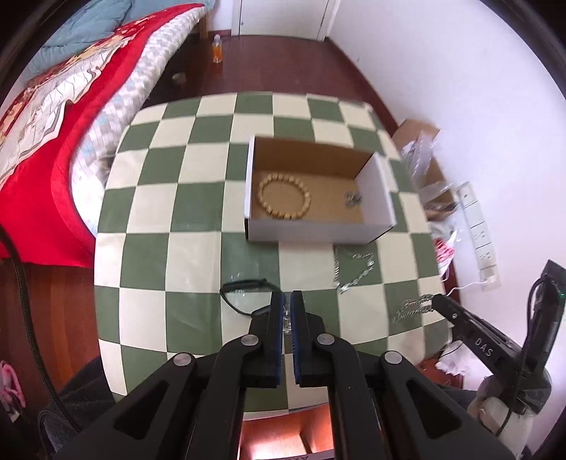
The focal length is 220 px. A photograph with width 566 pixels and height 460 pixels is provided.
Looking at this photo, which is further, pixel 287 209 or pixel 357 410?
pixel 287 209

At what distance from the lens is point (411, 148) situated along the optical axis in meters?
0.789

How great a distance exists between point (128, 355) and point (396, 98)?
4.876ft

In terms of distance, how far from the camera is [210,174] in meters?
0.301

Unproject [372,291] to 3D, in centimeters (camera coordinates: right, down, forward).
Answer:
(12.3, 7.2, 28.1)

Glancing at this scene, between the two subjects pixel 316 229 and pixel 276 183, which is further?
pixel 276 183

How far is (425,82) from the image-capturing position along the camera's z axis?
68.1cm

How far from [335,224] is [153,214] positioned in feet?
0.805

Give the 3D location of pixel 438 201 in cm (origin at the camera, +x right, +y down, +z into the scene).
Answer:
(64.3, -16.1, 73.0)

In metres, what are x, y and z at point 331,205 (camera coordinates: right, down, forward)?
(0.070, -0.051, 0.314)

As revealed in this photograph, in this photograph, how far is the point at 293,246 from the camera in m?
0.285

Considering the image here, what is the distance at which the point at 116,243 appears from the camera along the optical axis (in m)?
0.244

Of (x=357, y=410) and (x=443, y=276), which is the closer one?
(x=357, y=410)

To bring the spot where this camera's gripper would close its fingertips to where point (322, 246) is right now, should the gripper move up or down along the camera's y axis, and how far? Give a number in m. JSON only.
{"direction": "up", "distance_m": 0.026}

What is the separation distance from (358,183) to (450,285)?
0.796 m

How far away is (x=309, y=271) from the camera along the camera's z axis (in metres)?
0.277

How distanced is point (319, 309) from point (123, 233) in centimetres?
29.4

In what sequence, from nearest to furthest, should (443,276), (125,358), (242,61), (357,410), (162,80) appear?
1. (357,410)
2. (125,358)
3. (443,276)
4. (162,80)
5. (242,61)

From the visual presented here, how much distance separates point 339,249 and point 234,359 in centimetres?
25.1

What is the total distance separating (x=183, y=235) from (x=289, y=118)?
28.4cm

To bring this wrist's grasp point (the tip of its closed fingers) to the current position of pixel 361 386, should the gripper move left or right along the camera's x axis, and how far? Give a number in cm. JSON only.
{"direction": "right", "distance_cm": 2.2}

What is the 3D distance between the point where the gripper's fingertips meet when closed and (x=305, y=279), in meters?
0.146

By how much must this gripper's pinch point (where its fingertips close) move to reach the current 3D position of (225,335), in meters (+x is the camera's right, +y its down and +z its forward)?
(-0.070, 0.079, 0.105)

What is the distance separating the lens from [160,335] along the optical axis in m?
0.220

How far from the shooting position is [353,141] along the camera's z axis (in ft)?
1.216

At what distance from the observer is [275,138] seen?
0.255m

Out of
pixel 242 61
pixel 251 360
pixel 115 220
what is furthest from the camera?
pixel 242 61
